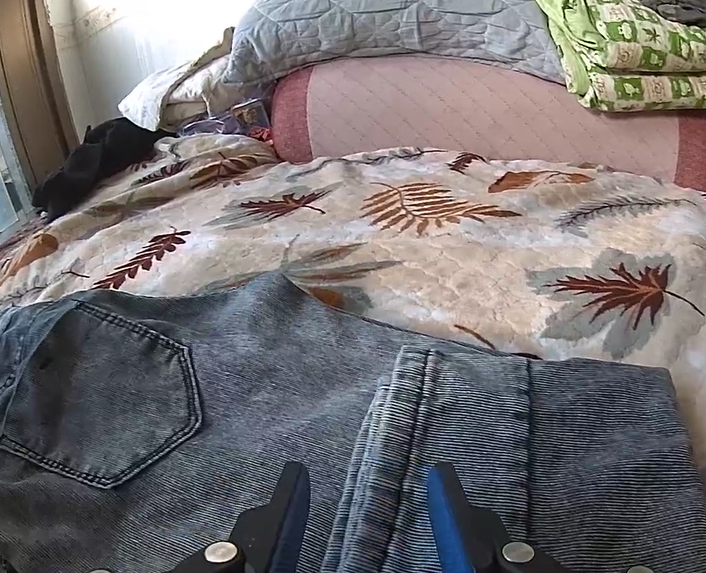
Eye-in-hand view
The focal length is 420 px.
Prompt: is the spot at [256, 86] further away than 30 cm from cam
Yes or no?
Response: Yes.

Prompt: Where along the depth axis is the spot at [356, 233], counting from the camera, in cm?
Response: 40.2 cm.

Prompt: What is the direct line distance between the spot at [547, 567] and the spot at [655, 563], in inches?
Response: 3.7 in.

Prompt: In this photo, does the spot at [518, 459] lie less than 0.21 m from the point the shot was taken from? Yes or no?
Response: Yes.

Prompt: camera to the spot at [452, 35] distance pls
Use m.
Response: 0.572 m.

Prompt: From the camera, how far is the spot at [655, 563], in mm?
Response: 98 mm.

